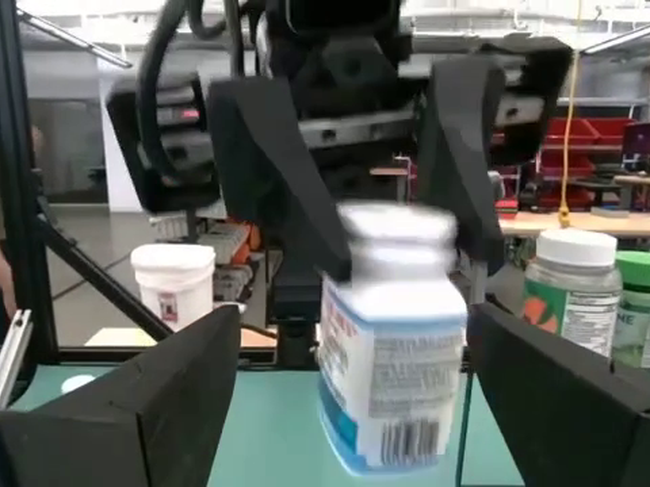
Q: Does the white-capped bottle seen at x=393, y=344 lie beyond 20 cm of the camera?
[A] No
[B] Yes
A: A
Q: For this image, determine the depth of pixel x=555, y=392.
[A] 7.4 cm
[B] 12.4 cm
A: A
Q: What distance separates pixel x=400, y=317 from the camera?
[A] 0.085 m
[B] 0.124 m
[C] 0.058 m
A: B
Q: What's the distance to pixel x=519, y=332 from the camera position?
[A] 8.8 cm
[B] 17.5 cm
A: A
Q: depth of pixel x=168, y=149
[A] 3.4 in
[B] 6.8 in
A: B
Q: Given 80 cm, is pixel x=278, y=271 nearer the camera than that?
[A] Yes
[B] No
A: A
